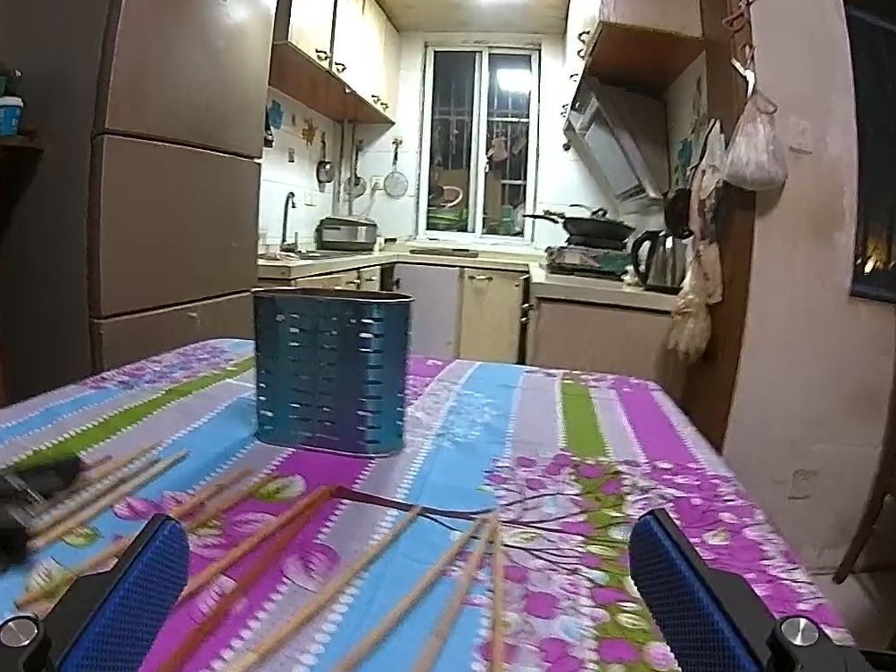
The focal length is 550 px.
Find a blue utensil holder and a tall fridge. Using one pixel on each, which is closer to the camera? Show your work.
Blue utensil holder: at (331, 353), depth ≈ 46.8 cm
Tall fridge: at (133, 23), depth ≈ 81.4 cm
Depths: 46.8 < 81.4
Closer to the camera: blue utensil holder
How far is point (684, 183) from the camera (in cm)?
181.4
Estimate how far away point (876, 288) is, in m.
1.162
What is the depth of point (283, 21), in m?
1.820
